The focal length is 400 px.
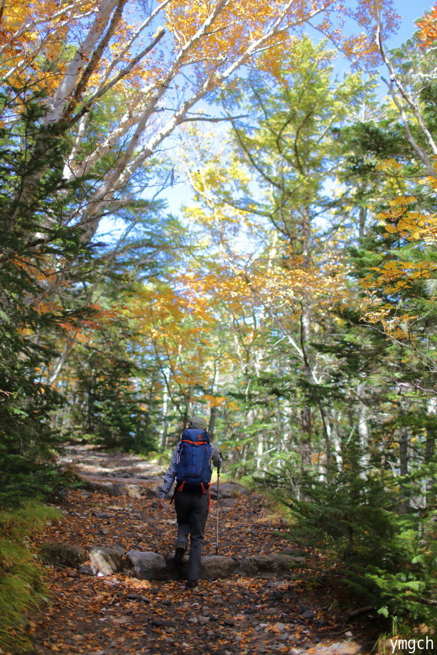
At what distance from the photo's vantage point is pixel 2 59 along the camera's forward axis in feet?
22.9

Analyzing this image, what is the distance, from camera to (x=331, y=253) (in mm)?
11344

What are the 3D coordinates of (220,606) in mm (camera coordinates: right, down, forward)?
(24, 2835, 4051)

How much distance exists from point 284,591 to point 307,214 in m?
10.1

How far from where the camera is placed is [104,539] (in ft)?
17.6

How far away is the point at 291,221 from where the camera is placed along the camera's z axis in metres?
12.5

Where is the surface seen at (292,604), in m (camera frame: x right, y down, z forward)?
(0.71, 2.65, 3.82)

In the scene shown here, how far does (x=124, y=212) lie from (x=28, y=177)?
27.2 feet

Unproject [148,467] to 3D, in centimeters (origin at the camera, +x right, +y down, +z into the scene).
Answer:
(-226, 451, 1284)

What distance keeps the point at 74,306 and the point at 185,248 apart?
3900mm

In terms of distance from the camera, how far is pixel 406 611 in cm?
277

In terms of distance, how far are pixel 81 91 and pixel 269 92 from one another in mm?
8467

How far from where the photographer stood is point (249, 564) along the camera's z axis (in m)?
4.87

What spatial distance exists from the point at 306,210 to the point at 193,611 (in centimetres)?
1069

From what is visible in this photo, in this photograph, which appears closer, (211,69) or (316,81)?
(211,69)

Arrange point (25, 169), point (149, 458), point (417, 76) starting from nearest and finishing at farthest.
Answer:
point (25, 169) < point (417, 76) < point (149, 458)

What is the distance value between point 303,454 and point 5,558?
5909mm

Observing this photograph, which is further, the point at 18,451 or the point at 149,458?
the point at 149,458

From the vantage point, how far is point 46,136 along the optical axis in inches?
202

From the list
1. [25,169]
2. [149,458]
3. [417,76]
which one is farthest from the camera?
[149,458]

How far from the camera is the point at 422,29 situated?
5961 millimetres

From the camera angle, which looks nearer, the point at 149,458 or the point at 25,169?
the point at 25,169

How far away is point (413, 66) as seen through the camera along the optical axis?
22.2 feet
